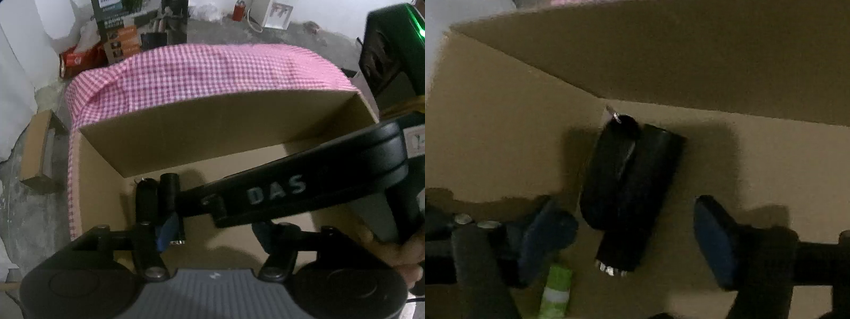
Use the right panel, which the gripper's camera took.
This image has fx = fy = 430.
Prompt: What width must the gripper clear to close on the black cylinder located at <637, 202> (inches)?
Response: 1.0 in

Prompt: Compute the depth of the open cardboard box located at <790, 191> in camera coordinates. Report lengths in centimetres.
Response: 18.6 cm

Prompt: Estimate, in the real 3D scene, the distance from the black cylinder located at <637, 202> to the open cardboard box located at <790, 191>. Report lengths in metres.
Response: 0.075 m

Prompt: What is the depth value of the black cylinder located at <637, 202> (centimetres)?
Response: 21.4 cm

